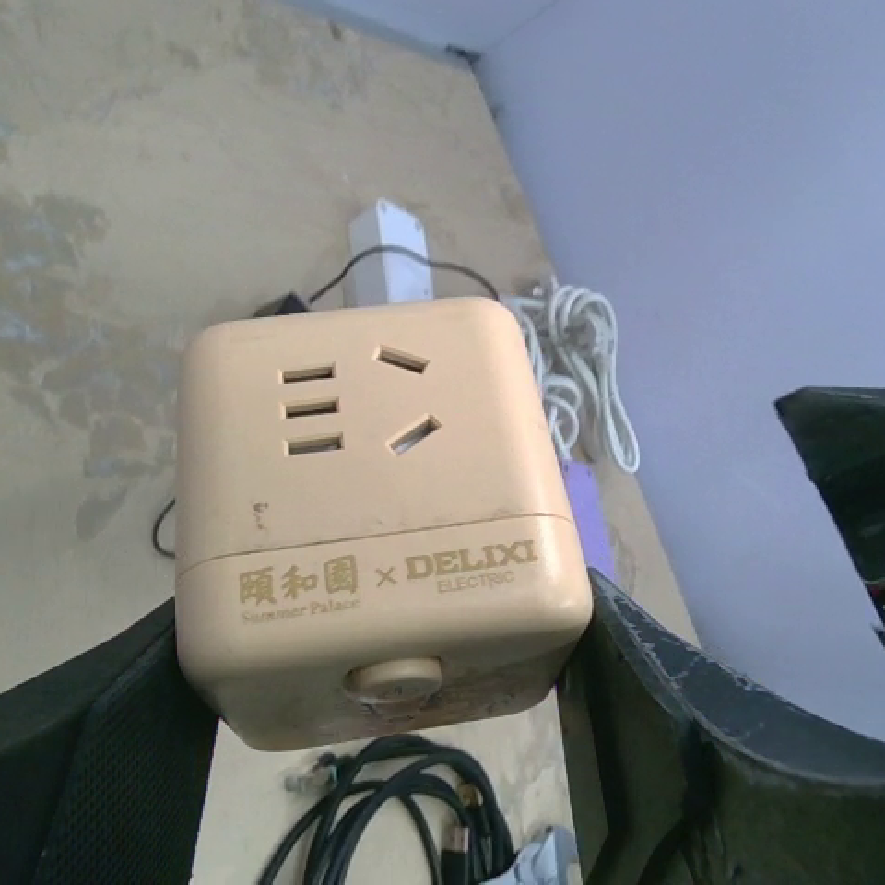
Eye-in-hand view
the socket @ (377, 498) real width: 5.4 centimetres
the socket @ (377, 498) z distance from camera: 10.8 centimetres
